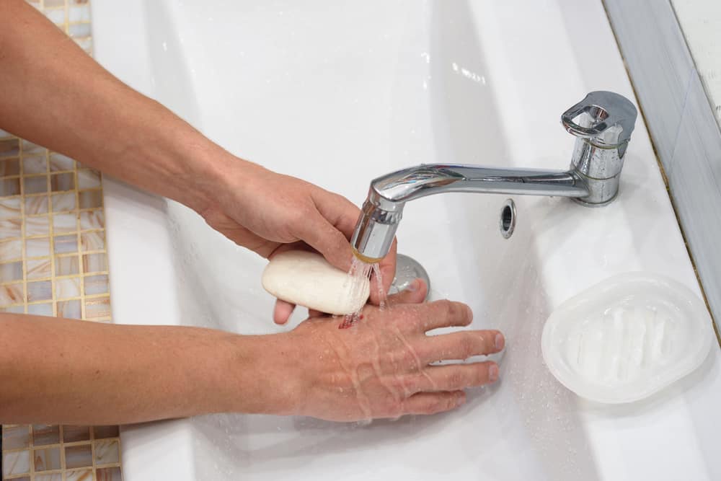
Q1. Does the clear plastic soap dish surpass 4 cm in width?
Options: No | Yes
A1. Yes

Q2. Distance between the soap held in hand at pixel <314, 283> and the clear plastic soap dish at pixel <627, 337> please
Options: 5.9 cm | 51.0 cm | 24.8 cm | 12.1 cm
A2. 24.8 cm

Q3. Actual length of the chrome faucet, please.
Options: 20.9 cm | 44.3 cm | 9.9 cm
A3. 20.9 cm

Q4. Tell me the actual length of the soap held in hand at pixel <314, 283>.
Options: 5.0 cm | 8.3 cm
A4. 8.3 cm

